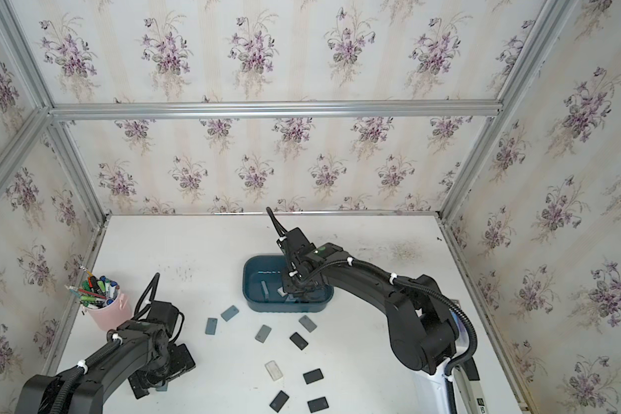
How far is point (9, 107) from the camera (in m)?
0.825
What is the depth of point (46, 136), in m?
0.967
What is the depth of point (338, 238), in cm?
116.5
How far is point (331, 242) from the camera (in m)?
1.154
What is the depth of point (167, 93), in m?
0.954
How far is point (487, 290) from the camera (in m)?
1.068
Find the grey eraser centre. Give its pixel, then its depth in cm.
(264, 330), 94.9 cm
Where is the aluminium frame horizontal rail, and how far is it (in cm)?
(221, 109), 97.1 cm
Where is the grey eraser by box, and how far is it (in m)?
(310, 326), 0.962 m
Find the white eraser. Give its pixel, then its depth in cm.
(275, 373), 87.2 cm
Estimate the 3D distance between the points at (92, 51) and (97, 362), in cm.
74.5
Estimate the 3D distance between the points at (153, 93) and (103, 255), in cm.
50.5
